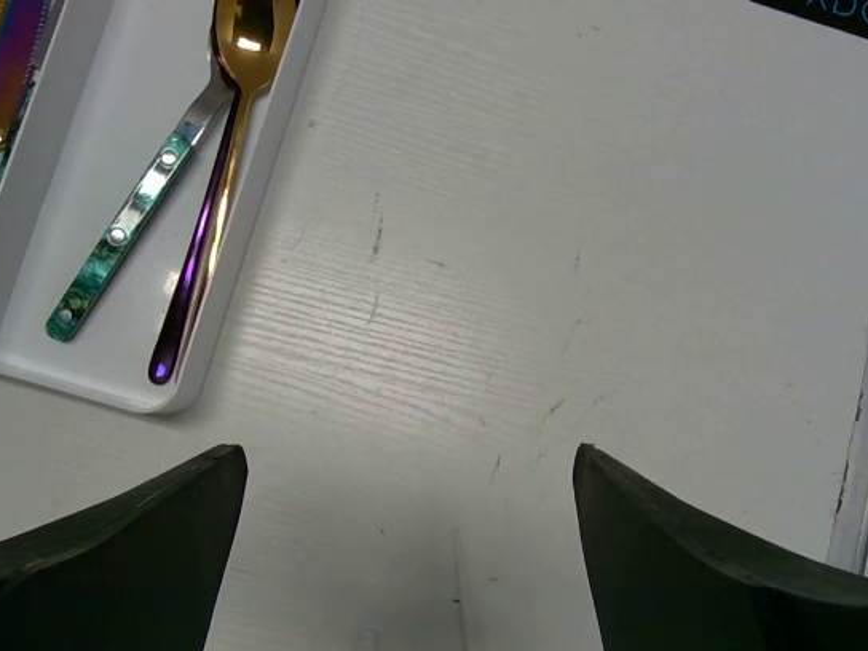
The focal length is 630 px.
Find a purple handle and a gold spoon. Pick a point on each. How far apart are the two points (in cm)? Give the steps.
Purple handle: at (187, 295), depth ≈ 30.8 cm
Gold spoon: at (251, 27), depth ≈ 29.9 cm
Gap in the image plane ≈ 13.3 cm
Depth gap = 30.8 - 29.9 = 0.9 cm
Distance = √(gap in the image plane² + depth gap²) = √(13.3² + 0.9²) = 13.3 cm
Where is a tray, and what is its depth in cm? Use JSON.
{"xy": [123, 72], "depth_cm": 31.4}
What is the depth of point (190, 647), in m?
0.119
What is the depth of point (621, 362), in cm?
33.0
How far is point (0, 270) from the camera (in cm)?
29.5
